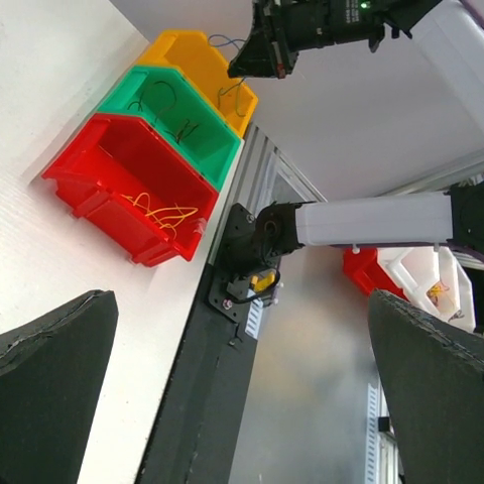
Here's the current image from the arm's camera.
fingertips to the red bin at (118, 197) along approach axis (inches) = 10
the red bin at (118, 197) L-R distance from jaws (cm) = left 13
